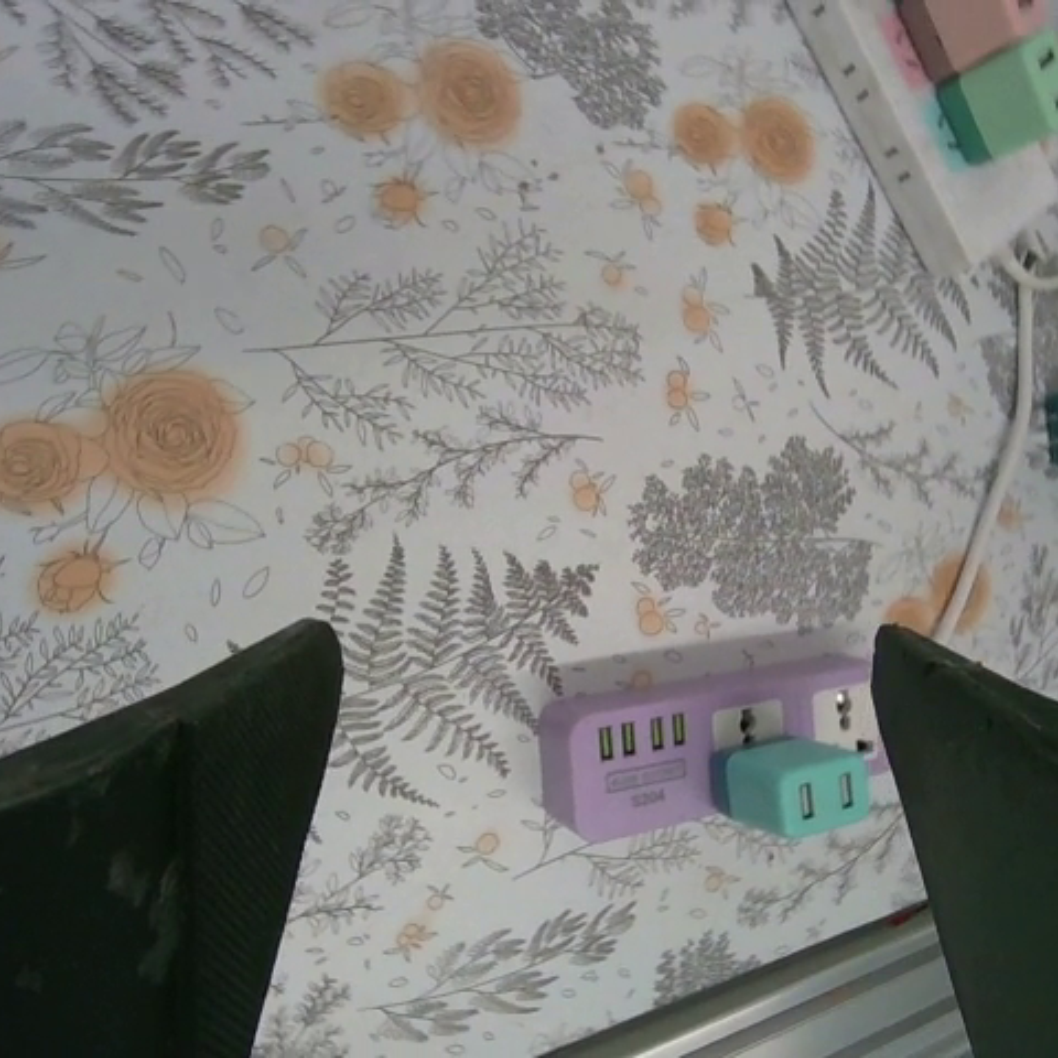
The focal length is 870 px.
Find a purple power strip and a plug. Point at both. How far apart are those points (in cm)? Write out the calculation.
Purple power strip: at (620, 781), depth ≈ 32.3 cm
Plug: at (792, 787), depth ≈ 30.1 cm
Difference in the image plane ≈ 6.0 cm
Depth difference = 32.3 − 30.1 = 2.2 cm
Straight-line distance = √(difference in the image plane² + depth difference²) = √(6.0² + 2.2²) = 6.4 cm
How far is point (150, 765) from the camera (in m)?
0.089
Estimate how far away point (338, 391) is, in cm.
31.3
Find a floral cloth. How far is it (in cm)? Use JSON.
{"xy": [499, 336], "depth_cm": 33.9}
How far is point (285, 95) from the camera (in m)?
0.307
